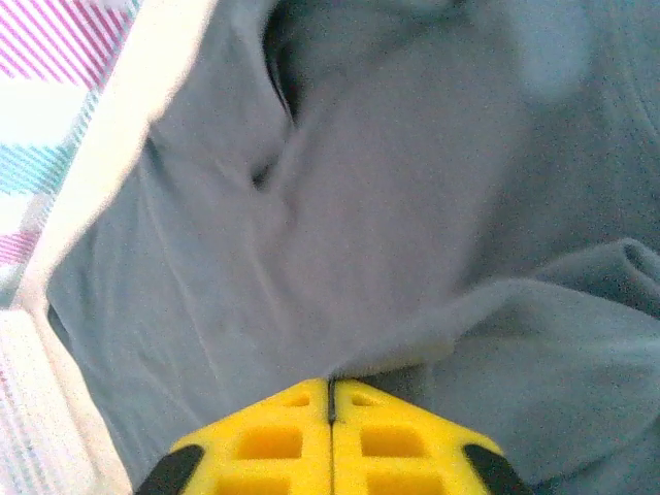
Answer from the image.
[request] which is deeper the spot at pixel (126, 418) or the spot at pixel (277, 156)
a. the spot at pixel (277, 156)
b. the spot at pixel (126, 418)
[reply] b. the spot at pixel (126, 418)
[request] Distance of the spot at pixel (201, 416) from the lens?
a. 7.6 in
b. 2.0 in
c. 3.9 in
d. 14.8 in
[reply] d. 14.8 in
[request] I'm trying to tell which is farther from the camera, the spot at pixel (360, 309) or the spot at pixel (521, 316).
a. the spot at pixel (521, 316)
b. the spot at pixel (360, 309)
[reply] b. the spot at pixel (360, 309)
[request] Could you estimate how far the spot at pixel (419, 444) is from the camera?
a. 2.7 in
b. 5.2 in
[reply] a. 2.7 in
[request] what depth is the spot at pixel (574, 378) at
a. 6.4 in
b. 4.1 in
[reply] a. 6.4 in
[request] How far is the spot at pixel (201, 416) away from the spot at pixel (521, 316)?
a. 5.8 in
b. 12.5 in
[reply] b. 12.5 in
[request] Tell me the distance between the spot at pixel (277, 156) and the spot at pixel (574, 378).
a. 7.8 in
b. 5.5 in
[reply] a. 7.8 in
